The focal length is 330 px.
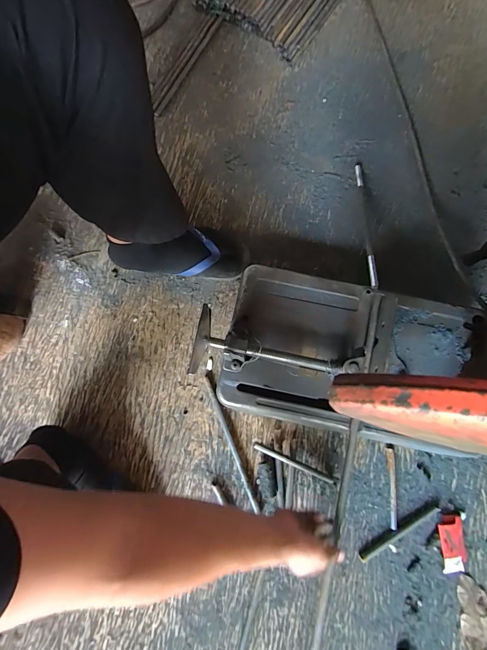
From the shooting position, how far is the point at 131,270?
664 mm

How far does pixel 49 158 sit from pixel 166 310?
0.34 metres

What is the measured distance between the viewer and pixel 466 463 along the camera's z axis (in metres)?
0.58

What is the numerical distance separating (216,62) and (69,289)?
0.62 meters

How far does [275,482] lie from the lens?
0.56 m

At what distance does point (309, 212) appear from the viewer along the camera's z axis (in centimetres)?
69.5

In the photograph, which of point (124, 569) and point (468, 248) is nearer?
point (124, 569)

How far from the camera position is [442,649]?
525mm

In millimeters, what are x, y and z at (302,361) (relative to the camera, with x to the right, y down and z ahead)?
(94, 58, 524)

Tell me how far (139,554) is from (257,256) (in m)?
0.53

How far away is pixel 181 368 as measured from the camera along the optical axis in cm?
62.1

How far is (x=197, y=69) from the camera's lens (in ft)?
2.50

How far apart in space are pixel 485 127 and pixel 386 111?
0.22 metres

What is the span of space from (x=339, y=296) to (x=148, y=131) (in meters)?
0.39

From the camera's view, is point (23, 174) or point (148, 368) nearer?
point (23, 174)

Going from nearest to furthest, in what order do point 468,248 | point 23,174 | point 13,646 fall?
1. point 23,174
2. point 13,646
3. point 468,248

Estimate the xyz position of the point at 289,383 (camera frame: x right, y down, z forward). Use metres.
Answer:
(0.076, 0.097, 0.551)

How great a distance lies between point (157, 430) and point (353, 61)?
912 millimetres

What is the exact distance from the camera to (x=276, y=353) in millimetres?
526

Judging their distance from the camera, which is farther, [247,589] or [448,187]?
[448,187]

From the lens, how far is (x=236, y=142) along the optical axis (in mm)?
732

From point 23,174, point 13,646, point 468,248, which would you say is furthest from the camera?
point 468,248

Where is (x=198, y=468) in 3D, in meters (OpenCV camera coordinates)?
(-0.078, 0.253, 0.580)
